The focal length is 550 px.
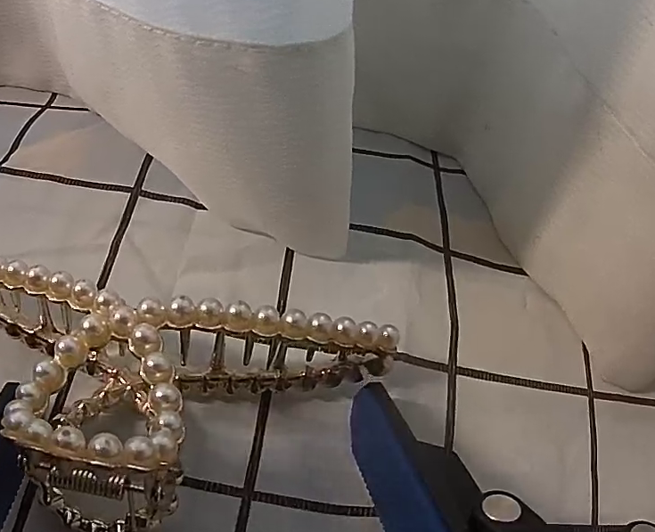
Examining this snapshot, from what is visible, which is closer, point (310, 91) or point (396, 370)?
point (310, 91)

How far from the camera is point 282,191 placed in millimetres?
129

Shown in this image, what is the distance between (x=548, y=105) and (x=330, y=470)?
109mm

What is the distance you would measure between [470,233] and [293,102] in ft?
0.284

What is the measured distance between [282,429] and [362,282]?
4.6cm

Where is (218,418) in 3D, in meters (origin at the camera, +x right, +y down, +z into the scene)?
(-0.024, 0.035, 0.121)

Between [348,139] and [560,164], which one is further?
[560,164]

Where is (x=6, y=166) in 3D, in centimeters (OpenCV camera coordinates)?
(-9.9, -3.2, 15.0)

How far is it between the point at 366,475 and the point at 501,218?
10.0 centimetres

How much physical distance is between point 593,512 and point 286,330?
0.321 feet

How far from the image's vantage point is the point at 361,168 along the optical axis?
176 mm

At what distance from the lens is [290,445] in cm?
12.2

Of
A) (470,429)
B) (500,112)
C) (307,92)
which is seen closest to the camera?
(307,92)

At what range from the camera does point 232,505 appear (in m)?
0.111

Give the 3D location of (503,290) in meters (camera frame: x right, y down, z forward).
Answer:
(0.053, 0.007, 0.160)

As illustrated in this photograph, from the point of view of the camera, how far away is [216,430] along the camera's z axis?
119mm

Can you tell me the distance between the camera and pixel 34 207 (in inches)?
5.62

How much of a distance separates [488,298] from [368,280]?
1.47 inches

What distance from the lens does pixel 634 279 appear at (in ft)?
0.430

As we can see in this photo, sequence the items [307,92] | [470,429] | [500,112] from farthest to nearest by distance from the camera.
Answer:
[500,112], [470,429], [307,92]

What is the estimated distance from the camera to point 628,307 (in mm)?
136

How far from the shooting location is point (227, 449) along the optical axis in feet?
0.386
